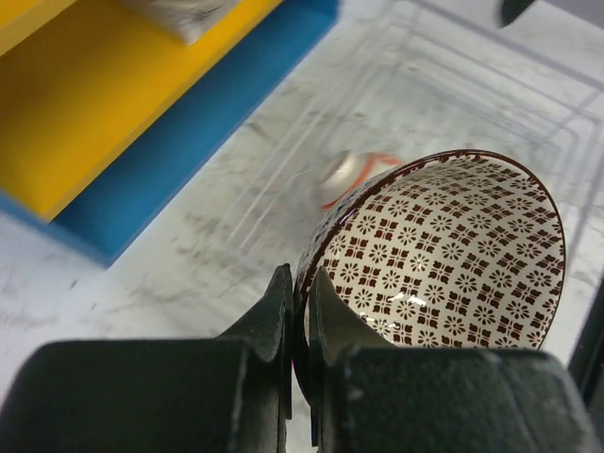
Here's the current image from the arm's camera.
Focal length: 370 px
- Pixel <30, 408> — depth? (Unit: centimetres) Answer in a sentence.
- Pixel <30, 408> appears at a camera distance of 3.1 centimetres.
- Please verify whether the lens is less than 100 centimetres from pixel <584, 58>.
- Yes.
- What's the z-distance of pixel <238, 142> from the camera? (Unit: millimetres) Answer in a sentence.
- Relative to the camera, pixel <238, 142> sits at a depth of 511 millimetres.
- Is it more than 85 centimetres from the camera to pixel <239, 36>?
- No.
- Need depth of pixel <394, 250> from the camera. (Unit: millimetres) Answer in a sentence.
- Measured from the camera, pixel <394, 250> is 183 millimetres away.
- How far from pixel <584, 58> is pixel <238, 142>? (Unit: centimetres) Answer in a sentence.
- A string stretched from pixel <238, 142> to pixel <584, 58> would measure 57.8 centimetres.
